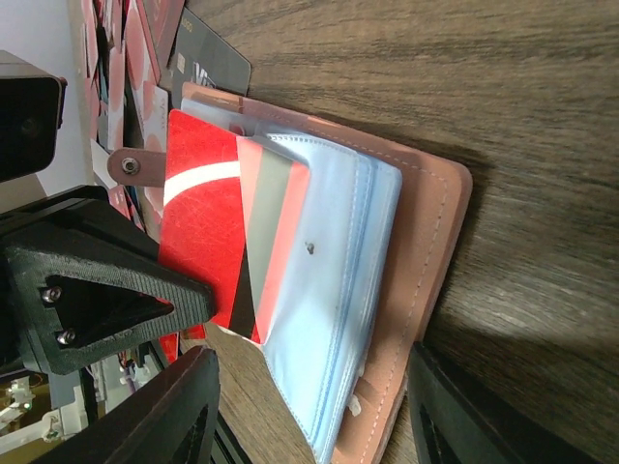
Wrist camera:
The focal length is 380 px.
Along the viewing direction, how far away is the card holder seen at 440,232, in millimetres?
~83 mm.
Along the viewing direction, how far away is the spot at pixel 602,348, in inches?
~2.5 in.
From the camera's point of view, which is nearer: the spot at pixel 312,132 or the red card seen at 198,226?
The spot at pixel 312,132.
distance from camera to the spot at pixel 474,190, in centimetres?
~8.0 cm.
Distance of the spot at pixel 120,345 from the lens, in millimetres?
~160 mm.
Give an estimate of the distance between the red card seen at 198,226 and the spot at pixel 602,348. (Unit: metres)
~0.123 m.
